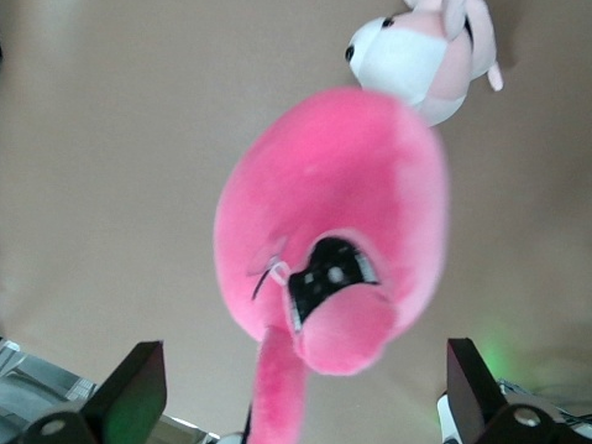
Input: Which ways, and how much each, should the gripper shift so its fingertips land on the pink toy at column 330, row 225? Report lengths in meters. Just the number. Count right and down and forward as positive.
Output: (0.007, -0.003, 0.170)
